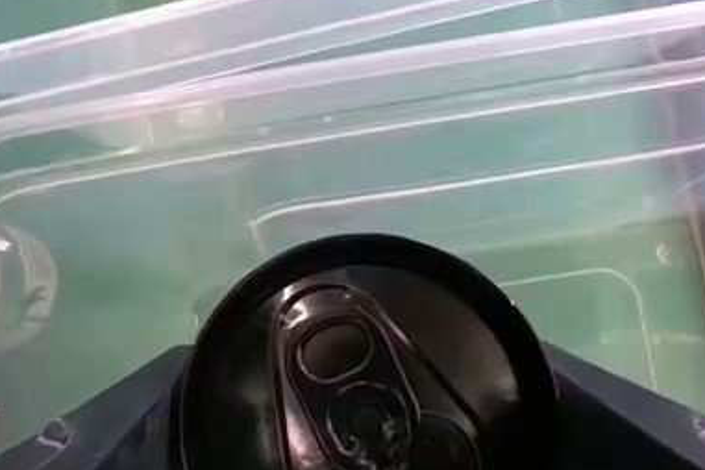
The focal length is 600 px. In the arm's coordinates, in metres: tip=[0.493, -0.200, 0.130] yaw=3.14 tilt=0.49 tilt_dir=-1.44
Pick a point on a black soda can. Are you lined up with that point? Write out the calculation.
Black soda can: pixel (365, 398)
Going straight down, the gripper lands at: (370, 379)
Gap right in the image ≈ -0.001 m
Gap up in the image ≈ -0.002 m
Image right, in the arm's axes = (cos(yaw), sin(yaw)) = (cos(3.14), sin(3.14)) = (-1.000, 0.002)
Image up, in the arm's axes = (-sin(yaw), cos(yaw)) = (-0.002, -1.000)
Move = gap right × image right + gap up × image up = -0.001 × (-1.000, 0.002) + (-0.002) × (-0.002, -1.000) = (0.001, 0.002) m
New position = tip + move = (0.493, -0.200) + (0.001, 0.002) = (0.494, -0.198) m
Distance to move = √(0.001² + 0.002²) = 0.002 m
Lined up (within 0.02 m)? 0.002 < 0.02, so yes
